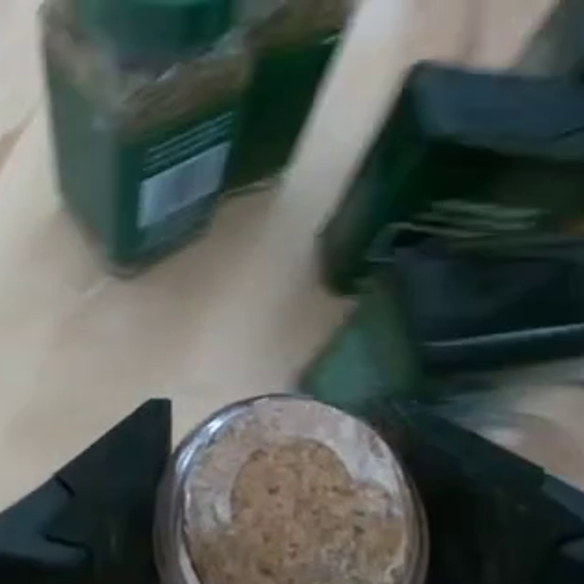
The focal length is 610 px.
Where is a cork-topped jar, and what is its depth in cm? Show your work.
Pixel: (288, 521)
Edges: (156, 530), (423, 530)
Span in the image = 423 - 156 = 267 px
True span ≈ 3.4 cm
Depth = focal length · true span / span in the image = 610 · 3.4 / 267 = 7.8 cm
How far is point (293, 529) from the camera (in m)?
0.08
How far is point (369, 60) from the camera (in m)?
0.28
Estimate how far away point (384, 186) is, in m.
0.17
